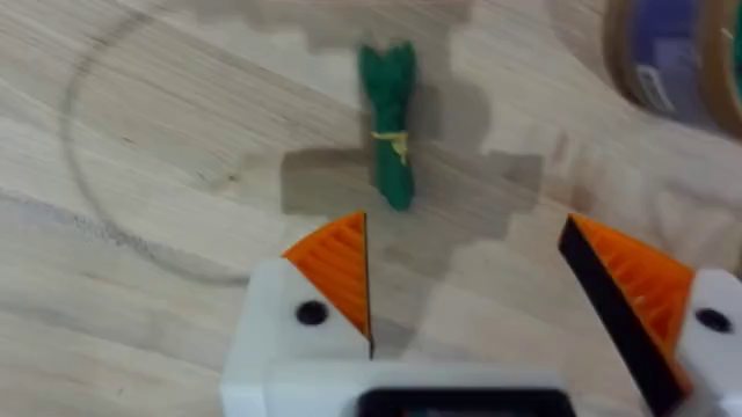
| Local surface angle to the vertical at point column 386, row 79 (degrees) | 65 |
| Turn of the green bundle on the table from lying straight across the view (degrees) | 90 |
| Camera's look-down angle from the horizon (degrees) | 71 |
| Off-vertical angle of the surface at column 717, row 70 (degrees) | 2 |
